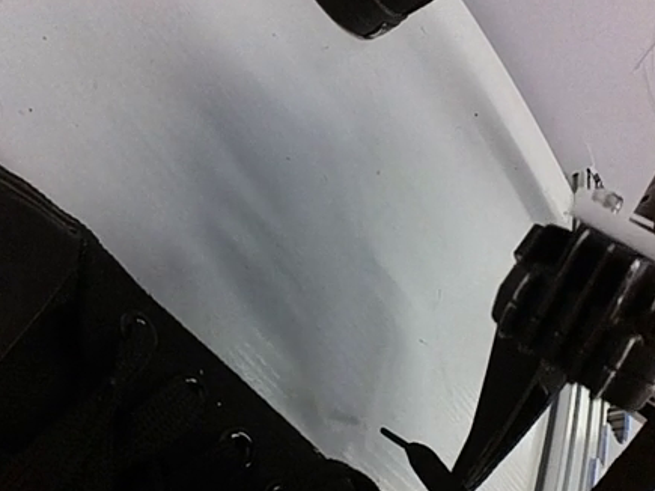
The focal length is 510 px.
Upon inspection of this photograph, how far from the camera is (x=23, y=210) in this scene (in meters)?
0.09

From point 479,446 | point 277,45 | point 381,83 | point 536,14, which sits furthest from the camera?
point 536,14

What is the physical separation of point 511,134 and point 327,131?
279mm

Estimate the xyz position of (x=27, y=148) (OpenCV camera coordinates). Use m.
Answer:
(-0.092, -0.030, 0.137)

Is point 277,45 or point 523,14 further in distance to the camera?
point 523,14

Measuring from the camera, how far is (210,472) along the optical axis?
0.10 metres

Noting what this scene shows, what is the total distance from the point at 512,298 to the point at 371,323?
0.14 meters

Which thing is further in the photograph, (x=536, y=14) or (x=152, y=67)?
(x=536, y=14)

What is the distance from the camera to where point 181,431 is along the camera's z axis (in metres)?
0.10

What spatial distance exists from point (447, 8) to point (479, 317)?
32.3 centimetres

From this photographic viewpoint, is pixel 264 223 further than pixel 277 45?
No

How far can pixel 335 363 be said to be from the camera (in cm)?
20.2

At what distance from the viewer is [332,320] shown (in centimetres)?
20.9

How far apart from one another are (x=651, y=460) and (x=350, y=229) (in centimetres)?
16.0

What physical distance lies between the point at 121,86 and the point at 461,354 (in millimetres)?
217

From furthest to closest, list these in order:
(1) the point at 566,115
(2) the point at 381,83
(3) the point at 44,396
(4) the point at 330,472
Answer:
(1) the point at 566,115
(2) the point at 381,83
(4) the point at 330,472
(3) the point at 44,396

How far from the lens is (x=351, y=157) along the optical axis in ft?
0.84

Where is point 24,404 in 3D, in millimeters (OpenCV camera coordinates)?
(-56, 29, 81)

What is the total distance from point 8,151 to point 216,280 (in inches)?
3.23

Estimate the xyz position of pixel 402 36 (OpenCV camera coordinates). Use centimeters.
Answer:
(5.5, -15.4, 35.4)

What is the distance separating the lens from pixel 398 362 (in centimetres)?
23.2

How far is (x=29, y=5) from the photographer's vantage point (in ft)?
0.48

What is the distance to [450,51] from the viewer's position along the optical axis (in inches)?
16.47
